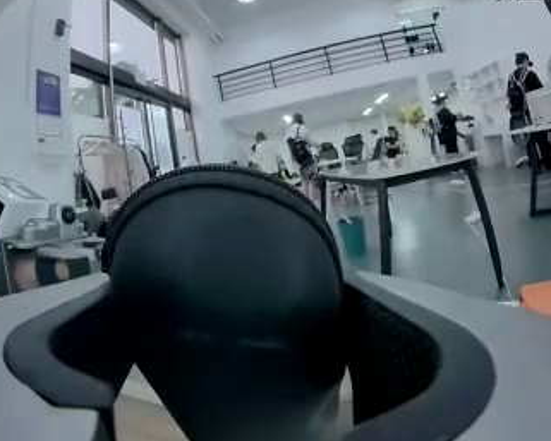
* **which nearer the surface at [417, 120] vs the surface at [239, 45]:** the surface at [417, 120]
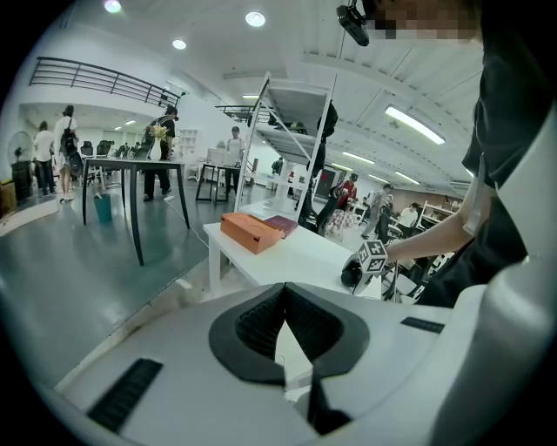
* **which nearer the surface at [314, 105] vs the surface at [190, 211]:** the surface at [314, 105]
